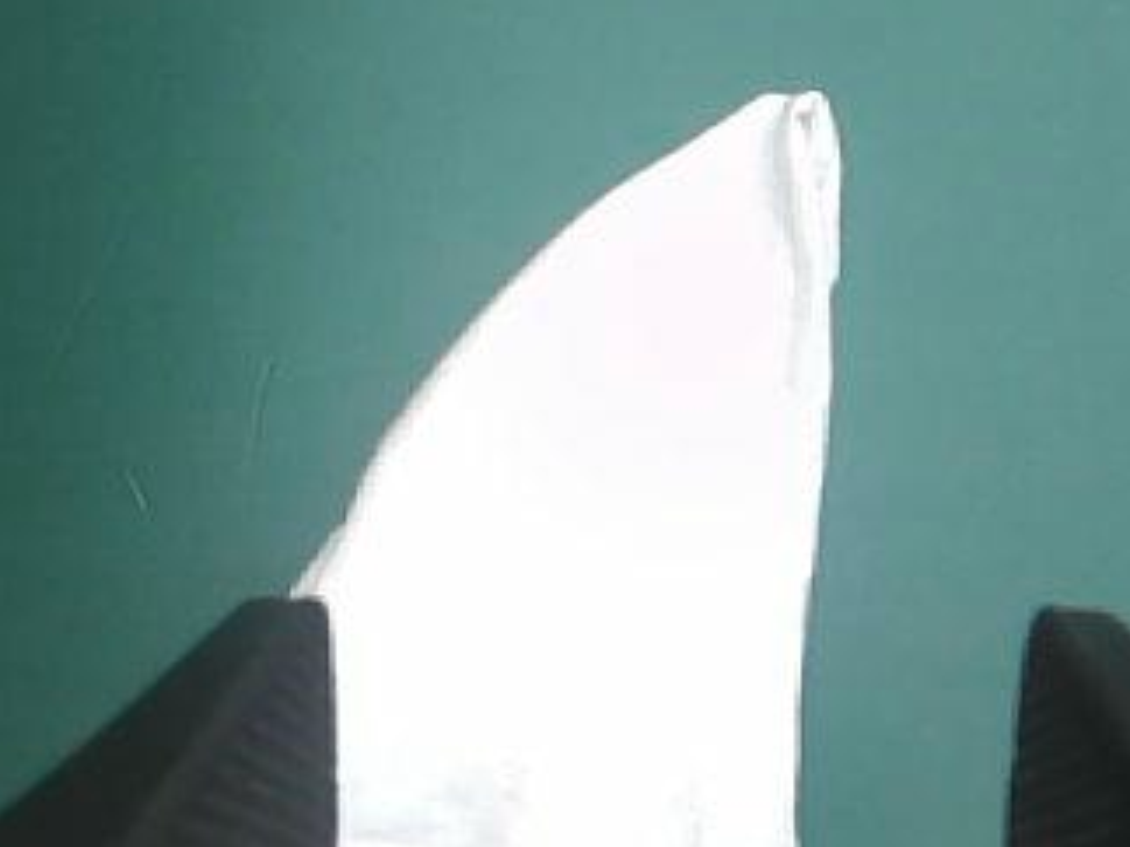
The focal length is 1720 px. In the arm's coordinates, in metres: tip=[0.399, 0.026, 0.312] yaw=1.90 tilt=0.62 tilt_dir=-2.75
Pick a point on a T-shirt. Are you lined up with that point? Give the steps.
T-shirt: at (624, 533)
Spot straight below the gripper: (700, 724)
Error right in the image ≈ -0.016 m
Error up in the image ≈ 0.037 m
Image right, in the arm's axes = (cos(yaw), sin(yaw)) = (cos(1.90), sin(1.90)) = (-0.323, 0.946)
Image up, in the arm's axes = (-sin(yaw), cos(yaw)) = (-0.946, -0.323)
Move = error right * image right + error up * image up = -0.016 * (-0.323, 0.946) + 0.037 * (-0.946, -0.323) = (-0.030, -0.027) m
Goal = tip + move = (0.399, 0.026) + (-0.030, -0.027) = (0.369, -0.001) m
Length of the move = sqrt((-0.030)^2 + (-0.027)^2) = 0.040 m
Lined up (within 0.02 m)? 0.040 >= 0.02, so no
